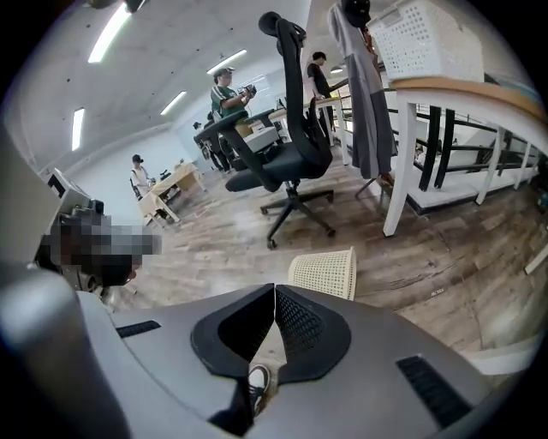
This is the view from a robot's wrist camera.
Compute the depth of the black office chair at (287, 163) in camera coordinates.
0.55 m
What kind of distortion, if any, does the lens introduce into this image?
The image shows a strong wide-angle, fisheye-like distortion, with dark corners around the edges.
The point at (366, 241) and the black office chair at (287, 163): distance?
0.63 m
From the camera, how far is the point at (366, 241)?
0.66 m
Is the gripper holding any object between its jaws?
No object appears to be held between the gripper's black jaws.
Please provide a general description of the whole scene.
The photo shows a large indoor workspace with a wood-look floor, white walls and tables, viewed from a low angle. A wheeled chair stands near the centre, while a white perforated basket rests on a table at the right and a grey garment hangs beside it. Several people are standing in the background, and part of the left side has been pixelated.
